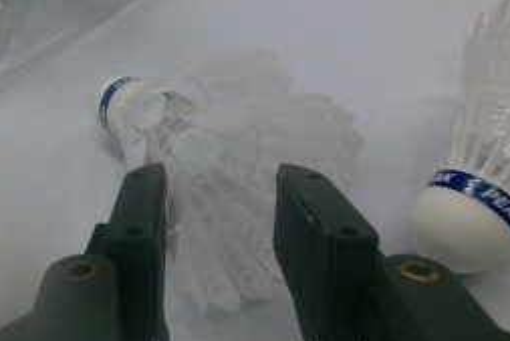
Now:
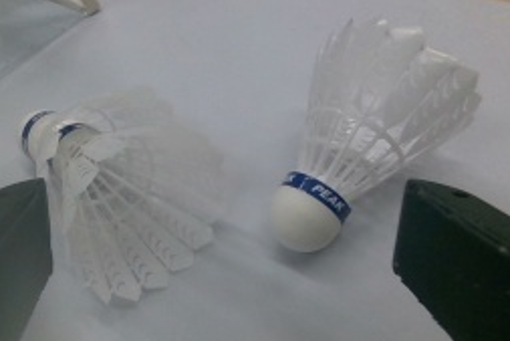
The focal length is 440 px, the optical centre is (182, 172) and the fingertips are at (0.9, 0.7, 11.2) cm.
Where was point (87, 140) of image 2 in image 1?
[189, 111]
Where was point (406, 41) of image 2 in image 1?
out of view
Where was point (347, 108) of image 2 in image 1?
out of view
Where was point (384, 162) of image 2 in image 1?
out of view
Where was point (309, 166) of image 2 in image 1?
[472, 164]
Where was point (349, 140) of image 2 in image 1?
out of view
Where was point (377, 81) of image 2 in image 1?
out of view
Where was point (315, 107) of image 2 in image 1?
[483, 88]
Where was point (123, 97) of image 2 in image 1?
[235, 62]
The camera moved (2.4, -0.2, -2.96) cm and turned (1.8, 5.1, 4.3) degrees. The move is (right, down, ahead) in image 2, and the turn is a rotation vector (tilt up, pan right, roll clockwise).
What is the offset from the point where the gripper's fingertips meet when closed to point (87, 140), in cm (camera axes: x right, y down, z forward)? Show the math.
Same point in image 1: (189, 111)
Lens distortion: small
Corrected for the turn = (189, 111) rotated by (-1.8, -5.1, -4.3) degrees = (146, 126)
Disparity in x = 146 - 87 = 59 px
Pixels from centre = 146 - 182 = -36 px
Depth = (focal length · move right - pixels from centre · move ahead) / disparity = (440 · 2.4 - (-36) · (-2.96)) / 59 = (1056 - 106.56) / 59 = 949.44 / 59 = 16.1 cm
Right of the camera = (x - centre x) · depth / focal length = (87 - 182) · 16.1 / 440 = -3.5 cm
Down from the camera = (y - centre y) · depth / focal length = (140 - 172) · 16.1 / 440 = -1.2 cm
Offset = (right, down, depth) - fingertips = (-3.5, -1.2, 16.1) - (0.9, 0.7, 11.2) = (-4.4, -1.9, 4.9) cm
If I closed now, would that point be between the fingertips? no
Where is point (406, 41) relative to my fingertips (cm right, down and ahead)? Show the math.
Same point in image 1: out of view, so can't triangulate
Estimated depth ≈ 14.4 cm
Right of the camera = (x - centre x) · depth / focal length = (406 - 182) · 14.4 / 440 = 7.3 cm
Down from the camera = (y - centre y) · depth / focal length = (41 - 172) · 14.4 / 440 = -4.3 cm
Offset = (right, down, depth) - fingertips = (7.3, -4.3, 14.4) - (0.9, 0.7, 11.2) = (6.4, -5.0, 3.2) cm
If I closed now, would that point be between the fingertips? no
